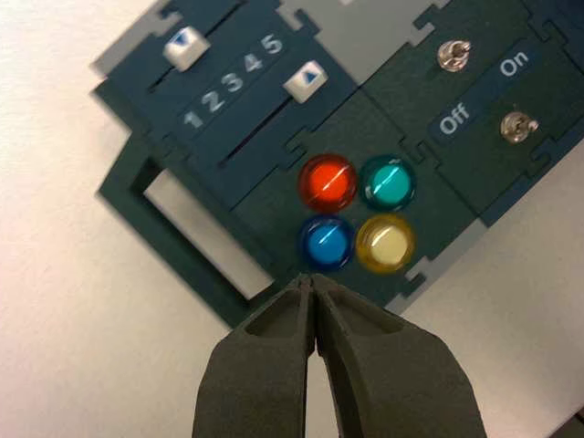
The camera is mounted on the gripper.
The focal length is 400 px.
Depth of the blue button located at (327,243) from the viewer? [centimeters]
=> 21.3 centimeters.
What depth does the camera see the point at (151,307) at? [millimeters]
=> 305 millimeters.
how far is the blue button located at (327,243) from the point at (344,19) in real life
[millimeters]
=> 123 millimeters.
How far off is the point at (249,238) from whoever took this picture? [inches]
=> 8.6 inches.
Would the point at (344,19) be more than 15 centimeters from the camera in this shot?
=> Yep.
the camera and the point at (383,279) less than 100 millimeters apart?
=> Nope.
